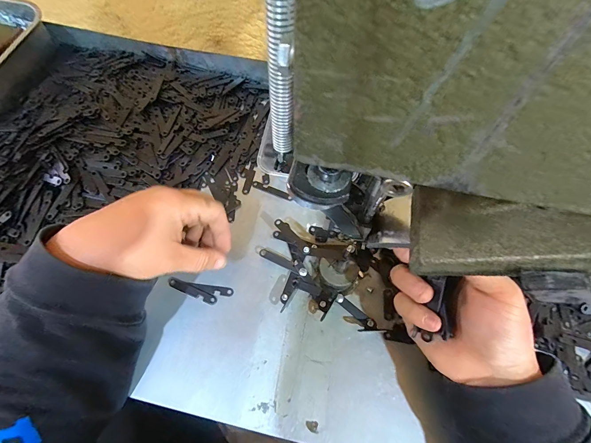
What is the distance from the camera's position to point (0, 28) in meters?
0.40

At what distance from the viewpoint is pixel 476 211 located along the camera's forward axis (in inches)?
5.53

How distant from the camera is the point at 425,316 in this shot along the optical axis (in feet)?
0.73

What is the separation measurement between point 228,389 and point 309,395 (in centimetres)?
7.2

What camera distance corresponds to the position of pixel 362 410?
0.857 feet

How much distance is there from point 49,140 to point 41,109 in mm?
47

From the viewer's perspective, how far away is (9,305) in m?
0.20

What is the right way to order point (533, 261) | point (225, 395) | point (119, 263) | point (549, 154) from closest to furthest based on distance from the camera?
point (549, 154), point (533, 261), point (119, 263), point (225, 395)

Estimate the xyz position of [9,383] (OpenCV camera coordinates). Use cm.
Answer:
(-18.9, 10.7, 20.0)

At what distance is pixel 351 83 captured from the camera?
6.5 centimetres

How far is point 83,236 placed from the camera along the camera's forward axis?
210 millimetres

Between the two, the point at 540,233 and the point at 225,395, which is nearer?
the point at 540,233

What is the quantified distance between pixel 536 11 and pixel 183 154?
36.3 cm

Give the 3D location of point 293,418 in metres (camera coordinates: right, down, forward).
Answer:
(-0.002, 0.169, 0.258)

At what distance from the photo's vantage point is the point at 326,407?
0.26 metres

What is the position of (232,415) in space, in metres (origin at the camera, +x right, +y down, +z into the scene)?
(-0.054, 0.167, 0.259)

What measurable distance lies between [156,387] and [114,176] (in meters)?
0.23

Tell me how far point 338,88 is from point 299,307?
0.26 m

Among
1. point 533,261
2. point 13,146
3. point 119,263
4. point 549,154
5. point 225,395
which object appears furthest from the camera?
point 13,146

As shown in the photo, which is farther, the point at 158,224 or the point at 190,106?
the point at 190,106

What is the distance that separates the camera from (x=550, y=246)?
11.3cm

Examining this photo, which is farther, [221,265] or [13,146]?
[13,146]

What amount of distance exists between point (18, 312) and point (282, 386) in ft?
0.67
